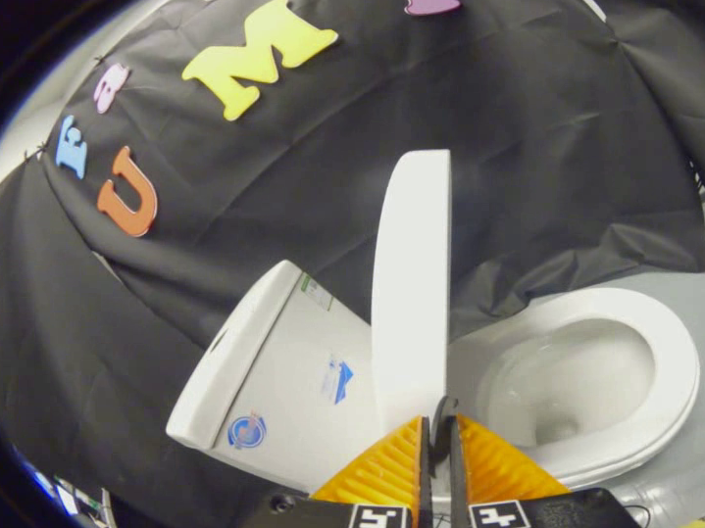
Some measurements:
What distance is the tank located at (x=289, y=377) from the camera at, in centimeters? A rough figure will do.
approx. 40 centimeters
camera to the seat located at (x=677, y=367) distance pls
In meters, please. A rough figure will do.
approx. 0.20 meters
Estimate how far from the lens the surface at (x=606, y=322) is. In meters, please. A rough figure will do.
approx. 0.36 meters
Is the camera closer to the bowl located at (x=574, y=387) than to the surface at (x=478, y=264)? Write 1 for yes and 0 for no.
1
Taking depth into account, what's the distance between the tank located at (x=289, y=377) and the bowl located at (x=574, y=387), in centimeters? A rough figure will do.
approx. 49 centimeters
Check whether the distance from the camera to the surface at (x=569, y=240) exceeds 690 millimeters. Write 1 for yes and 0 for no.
1
